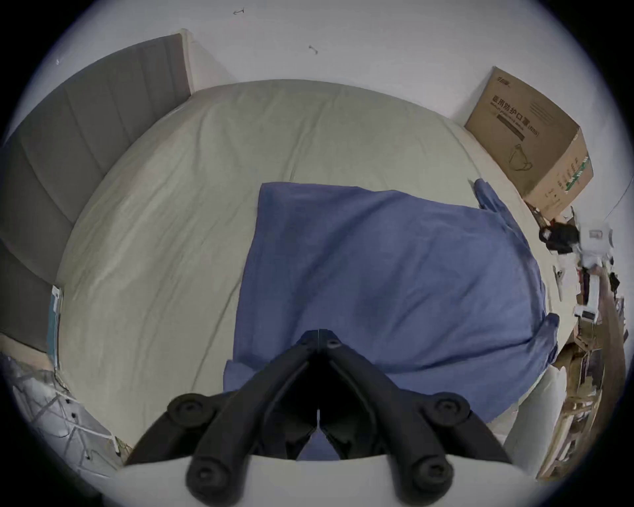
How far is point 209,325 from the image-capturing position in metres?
0.161

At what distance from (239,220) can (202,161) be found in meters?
0.173

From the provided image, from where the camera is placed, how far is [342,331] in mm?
171

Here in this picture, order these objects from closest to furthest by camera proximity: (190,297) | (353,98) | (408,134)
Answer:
(190,297)
(408,134)
(353,98)

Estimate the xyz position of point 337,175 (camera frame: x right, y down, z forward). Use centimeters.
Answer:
(3.2, -12.4, 27.7)

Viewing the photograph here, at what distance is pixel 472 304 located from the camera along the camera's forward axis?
19.4 centimetres

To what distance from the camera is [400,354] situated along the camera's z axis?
164 mm

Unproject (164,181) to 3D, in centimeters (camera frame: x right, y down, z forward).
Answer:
(-27.0, -13.0, 24.3)

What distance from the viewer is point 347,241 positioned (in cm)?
21.7

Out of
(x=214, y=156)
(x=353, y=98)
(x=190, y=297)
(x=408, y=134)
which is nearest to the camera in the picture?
(x=190, y=297)

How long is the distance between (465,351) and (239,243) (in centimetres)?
30.5

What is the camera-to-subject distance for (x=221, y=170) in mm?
259

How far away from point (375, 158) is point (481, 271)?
273 mm

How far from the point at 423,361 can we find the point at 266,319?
0.171m

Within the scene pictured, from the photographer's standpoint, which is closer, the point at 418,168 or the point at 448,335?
the point at 448,335

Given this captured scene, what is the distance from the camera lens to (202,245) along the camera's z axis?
0.199 metres

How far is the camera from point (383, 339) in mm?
170

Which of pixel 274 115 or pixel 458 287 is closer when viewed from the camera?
pixel 458 287

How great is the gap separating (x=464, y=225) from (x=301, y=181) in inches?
11.18

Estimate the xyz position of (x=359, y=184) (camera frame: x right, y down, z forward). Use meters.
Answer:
(0.065, -0.108, 0.273)

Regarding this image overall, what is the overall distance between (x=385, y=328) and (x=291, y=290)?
10.4 centimetres

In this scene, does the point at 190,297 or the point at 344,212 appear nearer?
the point at 190,297

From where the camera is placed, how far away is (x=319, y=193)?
0.813 feet
